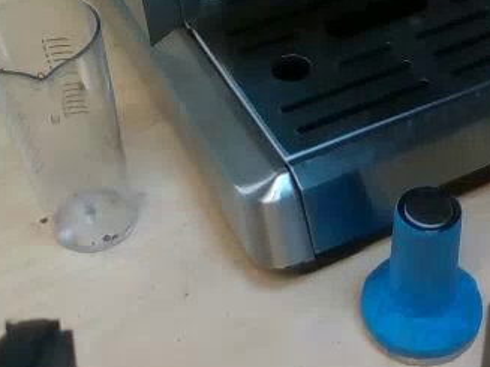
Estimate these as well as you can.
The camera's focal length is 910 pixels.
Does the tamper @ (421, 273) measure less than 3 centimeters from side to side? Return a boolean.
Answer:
False
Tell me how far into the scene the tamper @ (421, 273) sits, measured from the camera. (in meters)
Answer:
0.347 meters
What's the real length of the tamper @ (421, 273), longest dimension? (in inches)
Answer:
2.8 inches
